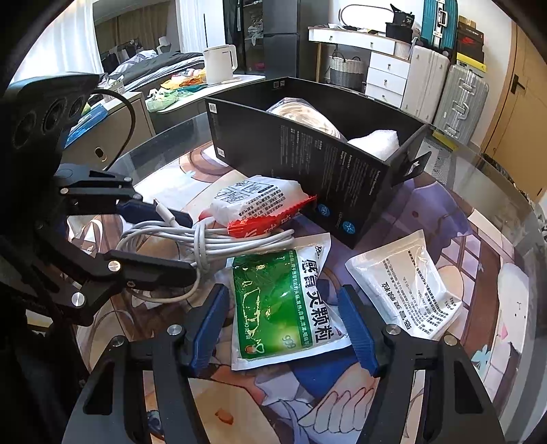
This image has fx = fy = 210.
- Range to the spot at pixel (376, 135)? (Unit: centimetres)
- 14.9 centimetres
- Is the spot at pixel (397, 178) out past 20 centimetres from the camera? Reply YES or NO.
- NO
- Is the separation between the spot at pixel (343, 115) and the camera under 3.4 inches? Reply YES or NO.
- NO
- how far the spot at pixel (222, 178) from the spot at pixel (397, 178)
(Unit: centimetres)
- 15.4 centimetres
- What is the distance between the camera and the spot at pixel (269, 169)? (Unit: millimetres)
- 161 millimetres
